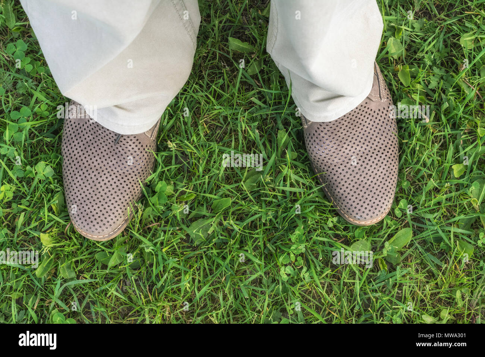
How wide is the brown suede shoe at (358, 157), so I know how far to open the claw? [cm]
=> 10.2 cm
What's the depth to the brown suede shoe at (358, 157)? [cm]
=> 53.2 cm
